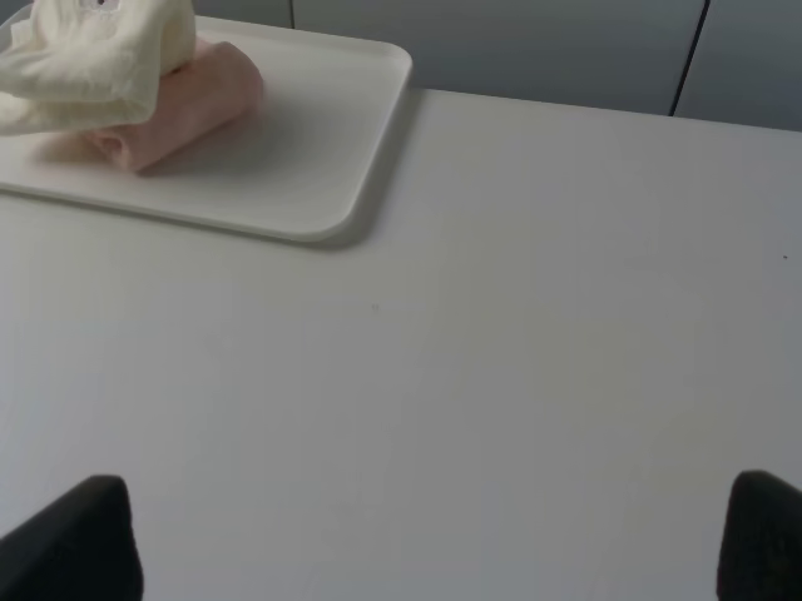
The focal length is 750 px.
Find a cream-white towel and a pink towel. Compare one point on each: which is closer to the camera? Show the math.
Cream-white towel: pixel (84, 63), depth: about 51.5 cm
Pink towel: pixel (216, 88), depth: about 58.5 cm
Comparison: 51.5 < 58.5
Closer: cream-white towel
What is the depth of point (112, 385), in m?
0.45
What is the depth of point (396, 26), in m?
0.79
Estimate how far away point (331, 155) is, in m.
0.60
